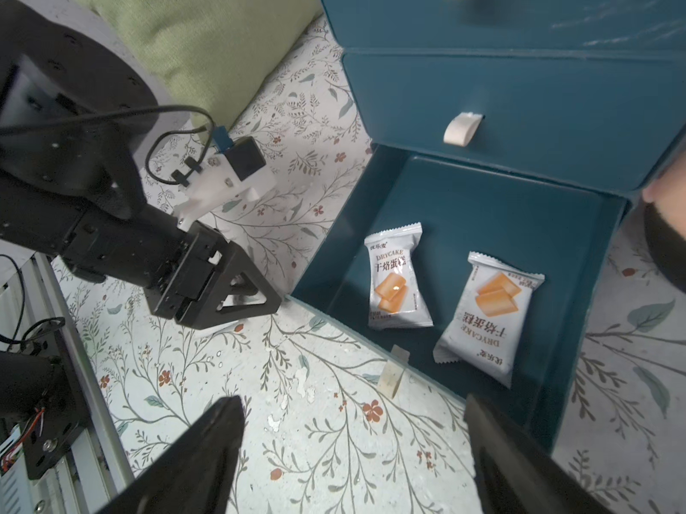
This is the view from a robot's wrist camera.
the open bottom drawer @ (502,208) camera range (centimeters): 26.1
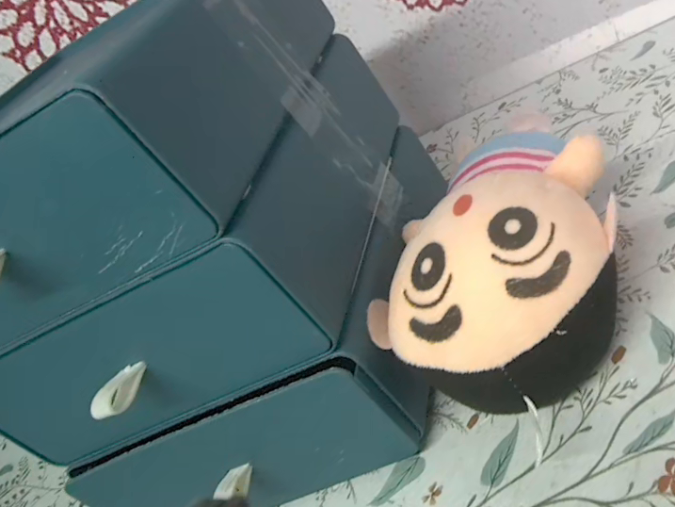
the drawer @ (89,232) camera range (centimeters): 30.2
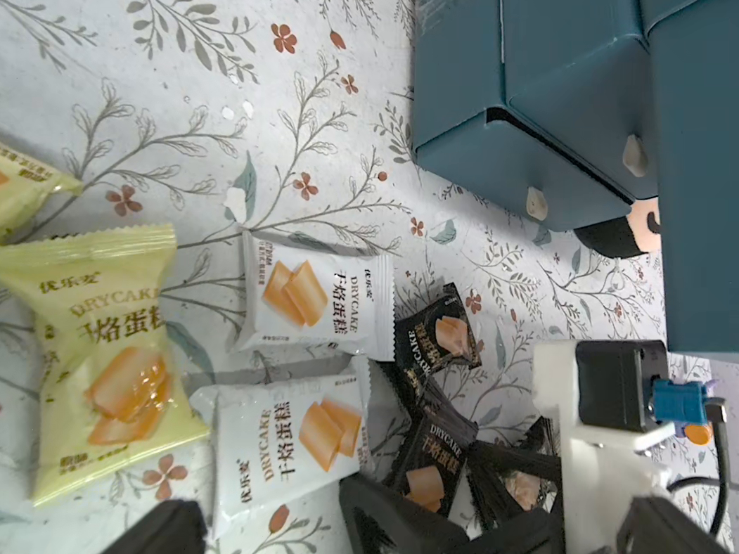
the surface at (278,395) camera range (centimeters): 21.7
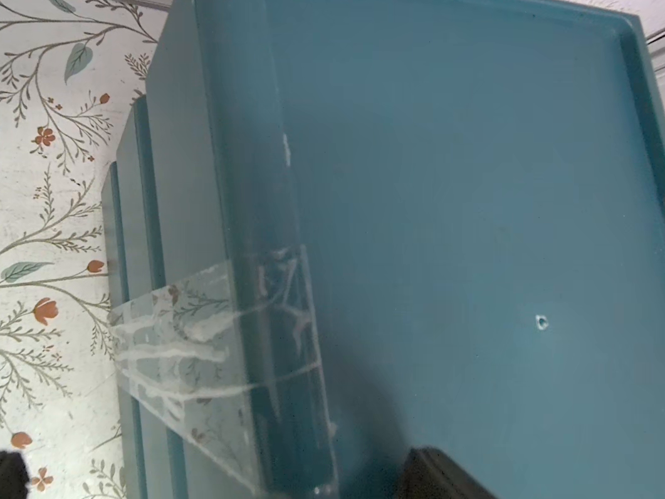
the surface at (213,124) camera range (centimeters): 9.2
